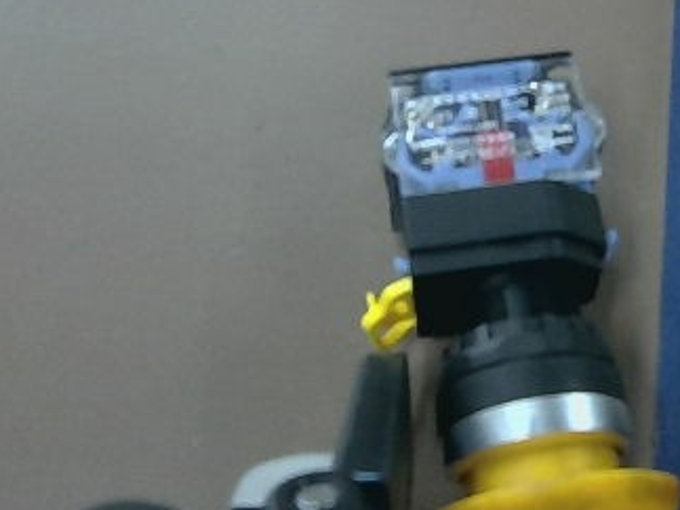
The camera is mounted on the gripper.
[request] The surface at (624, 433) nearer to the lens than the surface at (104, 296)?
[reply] yes
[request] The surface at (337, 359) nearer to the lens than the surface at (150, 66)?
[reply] yes
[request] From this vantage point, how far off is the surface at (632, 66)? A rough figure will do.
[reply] 19 centimetres
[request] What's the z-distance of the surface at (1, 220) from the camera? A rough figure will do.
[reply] 20 centimetres
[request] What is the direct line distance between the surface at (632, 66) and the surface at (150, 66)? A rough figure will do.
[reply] 10 centimetres
